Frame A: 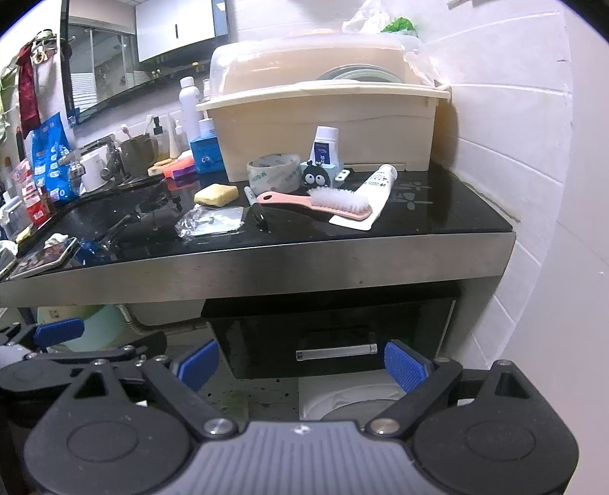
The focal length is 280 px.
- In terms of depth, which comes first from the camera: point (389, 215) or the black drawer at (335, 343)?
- Going with point (389, 215).
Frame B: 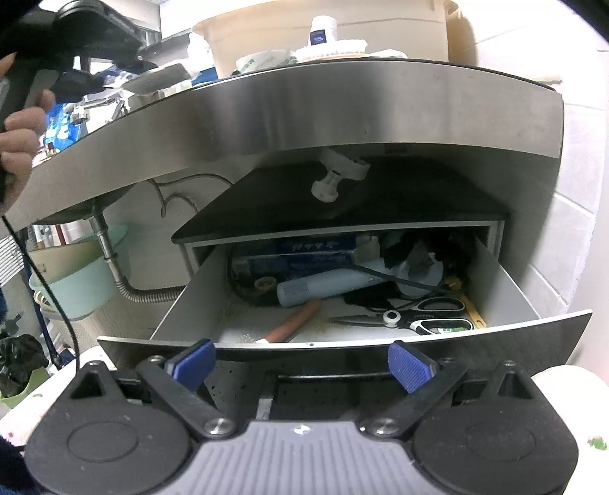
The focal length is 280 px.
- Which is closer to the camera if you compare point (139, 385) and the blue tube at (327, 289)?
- Point (139, 385) is the nearer one.
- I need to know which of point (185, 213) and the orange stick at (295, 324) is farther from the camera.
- The more distant is point (185, 213).
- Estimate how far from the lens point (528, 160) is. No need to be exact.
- Around 229 mm.
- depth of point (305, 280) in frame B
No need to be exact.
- That's 386 mm.
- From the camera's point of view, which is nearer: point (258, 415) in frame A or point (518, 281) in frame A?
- Point (518, 281) in frame A, I think.
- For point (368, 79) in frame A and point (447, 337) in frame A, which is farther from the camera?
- Point (447, 337) in frame A is the more distant one.
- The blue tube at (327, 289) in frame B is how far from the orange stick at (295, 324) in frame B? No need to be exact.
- Around 65 mm.
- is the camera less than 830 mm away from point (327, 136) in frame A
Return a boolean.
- true
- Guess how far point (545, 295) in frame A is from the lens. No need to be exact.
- I'd say 244 mm.
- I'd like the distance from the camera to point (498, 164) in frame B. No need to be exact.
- 301 mm.
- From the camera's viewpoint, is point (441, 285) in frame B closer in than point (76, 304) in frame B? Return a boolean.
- true
